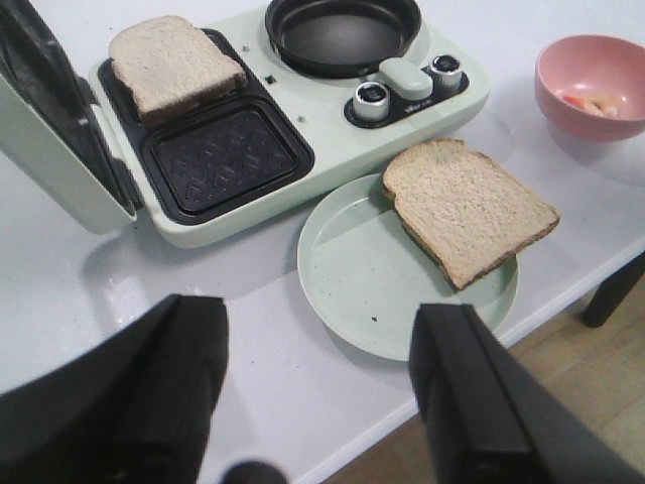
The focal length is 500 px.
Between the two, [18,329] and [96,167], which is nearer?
[96,167]

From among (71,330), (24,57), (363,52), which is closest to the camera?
(24,57)

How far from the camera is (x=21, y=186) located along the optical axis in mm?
502

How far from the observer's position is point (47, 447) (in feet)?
0.21

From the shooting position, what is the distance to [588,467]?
67mm

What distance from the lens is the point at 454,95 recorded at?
479mm

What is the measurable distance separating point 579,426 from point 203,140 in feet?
1.39

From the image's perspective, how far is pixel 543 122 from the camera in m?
0.54

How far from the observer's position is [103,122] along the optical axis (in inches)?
17.52

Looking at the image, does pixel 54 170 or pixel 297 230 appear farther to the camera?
pixel 297 230

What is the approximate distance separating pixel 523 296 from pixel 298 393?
20.4 centimetres

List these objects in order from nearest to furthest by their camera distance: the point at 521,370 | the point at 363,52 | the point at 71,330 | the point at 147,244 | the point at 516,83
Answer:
the point at 521,370
the point at 71,330
the point at 147,244
the point at 363,52
the point at 516,83

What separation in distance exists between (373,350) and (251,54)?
1.077 feet

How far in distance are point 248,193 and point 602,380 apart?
1.08m

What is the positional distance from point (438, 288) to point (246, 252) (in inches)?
6.79

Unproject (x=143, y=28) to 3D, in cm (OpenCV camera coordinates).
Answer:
(-18.4, -19.7, 51.2)

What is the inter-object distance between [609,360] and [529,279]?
0.93 meters

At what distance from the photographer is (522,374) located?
3.51 inches

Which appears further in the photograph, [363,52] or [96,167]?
[363,52]

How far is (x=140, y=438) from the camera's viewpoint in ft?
0.25

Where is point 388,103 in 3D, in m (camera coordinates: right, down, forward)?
(0.060, -0.108, 0.454)

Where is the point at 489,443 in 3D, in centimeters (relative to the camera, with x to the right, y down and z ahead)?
(2.4, 3.3, 7.4)

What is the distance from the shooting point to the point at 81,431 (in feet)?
0.23
